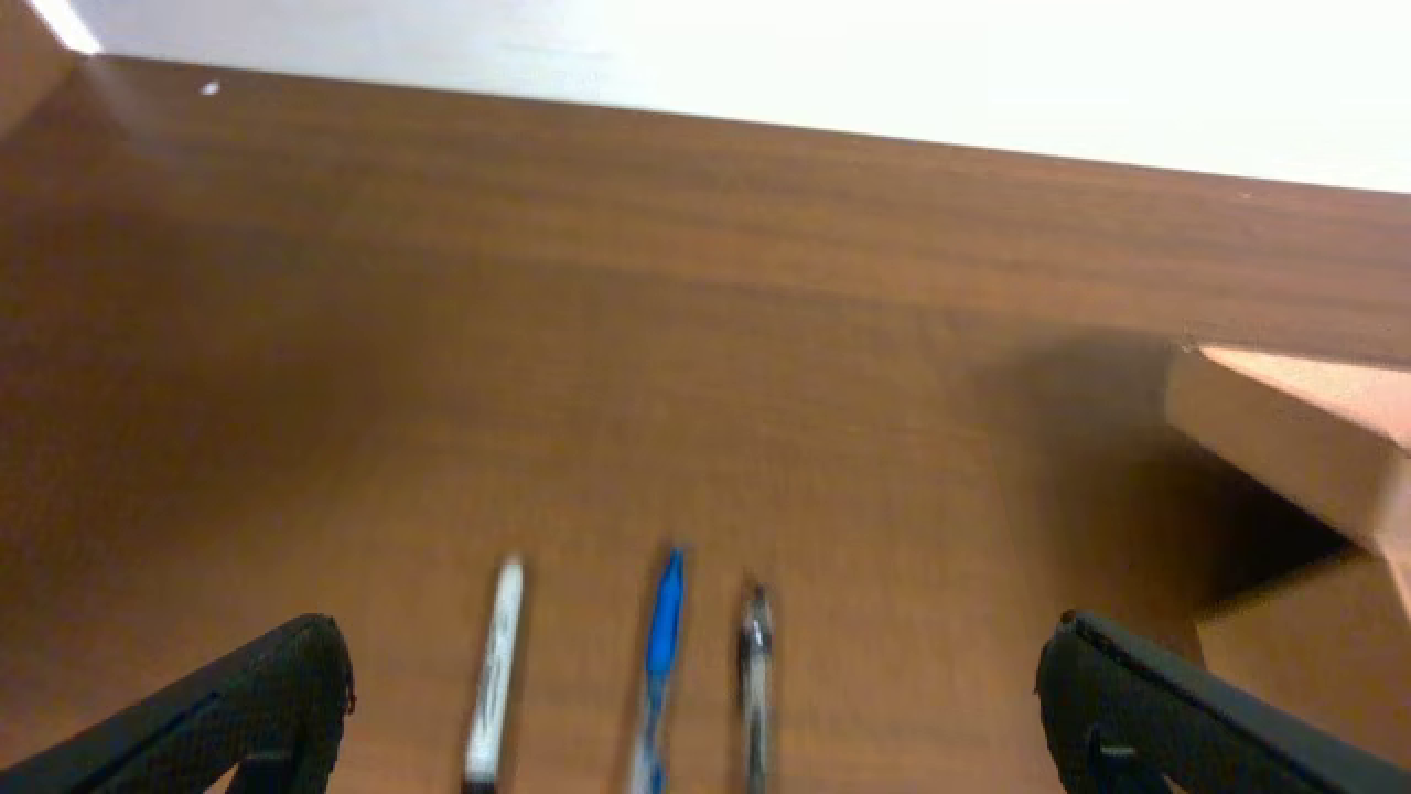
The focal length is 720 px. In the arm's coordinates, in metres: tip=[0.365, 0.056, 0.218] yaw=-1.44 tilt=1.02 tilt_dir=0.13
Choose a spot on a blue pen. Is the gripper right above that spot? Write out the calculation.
Blue pen: pixel (669, 618)
Where the gripper would land: (695, 784)
Gap right in the image ≈ -0.013 m
Gap up in the image ≈ 0.063 m
Image right, in the arm's axes = (cos(yaw), sin(yaw)) = (cos(-1.44), sin(-1.44)) = (0.130, -0.991)
Image up, in the arm's axes = (-sin(yaw), cos(yaw)) = (0.991, 0.130)
Move = gap right * image right + gap up * image up = -0.013 * (0.130, -0.991) + 0.063 * (0.991, 0.130) = (0.061, 0.021) m
New position = tip + move = (0.365, 0.056) + (0.061, 0.021) = (0.426, 0.077) m
Length of the move = sqrt(0.061^2 + 0.021^2) = 0.065 m
Lined up (within 0.02 m)? 0.065 >= 0.02, so no
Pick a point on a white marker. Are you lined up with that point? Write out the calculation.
White marker: pixel (492, 702)
Where the gripper would land: (695, 784)
Gap right in the image ≈ -0.083 m
Gap up in the image ≈ 0.028 m
Image right, in the arm's axes = (cos(yaw), sin(yaw)) = (cos(-1.44), sin(-1.44)) = (0.130, -0.991)
Image up, in the arm's axes = (-sin(yaw), cos(yaw)) = (0.991, 0.130)
Move = gap right * image right + gap up * image up = -0.083 * (0.130, -0.991) + 0.028 * (0.991, 0.130) = (0.017, 0.086) m
New position = tip + move = (0.365, 0.056) + (0.017, 0.086) = (0.382, 0.142) m
Length of the move = sqrt(0.017^2 + 0.086^2) = 0.088 m
Lined up (within 0.02 m)? 0.088 >= 0.02, so no
